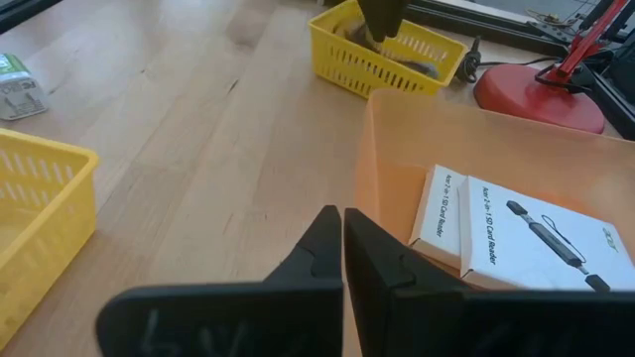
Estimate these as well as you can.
[INFO] the point at <442, 24> / the point at <325, 143> distance (centimetres): 38.7
[INFO] distance from camera to the point at <174, 252> (centimetres): 20.1
[INFO] depth to the point at <325, 143> (centimetres): 29.8
[INFO] closer to camera (the point at <249, 196> vs the point at <442, 24>): point at <249, 196>
[INFO] the point at <346, 340> vs the point at <20, 273> nearer: point at <20, 273>
[INFO] sensor-to-point at <493, 115> distance (centimetres): 26.2
